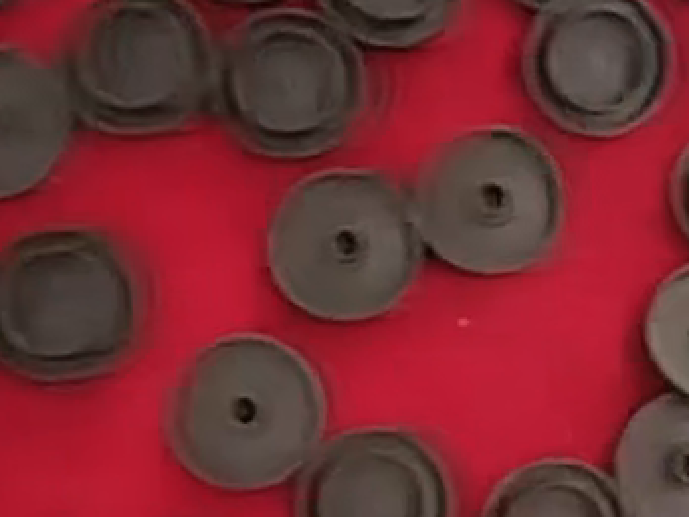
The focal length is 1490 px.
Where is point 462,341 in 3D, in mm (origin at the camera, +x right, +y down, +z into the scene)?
(26, 19, 334)

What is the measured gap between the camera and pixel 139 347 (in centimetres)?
33.0

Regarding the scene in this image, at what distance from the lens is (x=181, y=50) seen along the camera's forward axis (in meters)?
0.338

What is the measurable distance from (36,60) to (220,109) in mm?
41

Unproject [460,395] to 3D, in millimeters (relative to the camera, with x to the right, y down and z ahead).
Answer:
(26, 30, 330)

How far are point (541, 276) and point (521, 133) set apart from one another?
0.033 m

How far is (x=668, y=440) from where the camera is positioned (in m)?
0.327

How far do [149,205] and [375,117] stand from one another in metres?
0.054

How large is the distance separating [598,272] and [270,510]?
3.56 inches

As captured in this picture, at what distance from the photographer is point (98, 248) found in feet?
1.090

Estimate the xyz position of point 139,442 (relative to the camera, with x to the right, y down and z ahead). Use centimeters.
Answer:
(-4.4, 4.0, 32.7)

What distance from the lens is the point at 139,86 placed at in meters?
0.337

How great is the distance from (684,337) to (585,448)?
3.4cm

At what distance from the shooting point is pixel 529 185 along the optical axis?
0.338 m

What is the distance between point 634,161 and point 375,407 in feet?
0.268

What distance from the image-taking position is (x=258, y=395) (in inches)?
12.98

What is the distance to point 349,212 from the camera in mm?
336

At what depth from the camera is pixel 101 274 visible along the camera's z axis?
33.1 centimetres
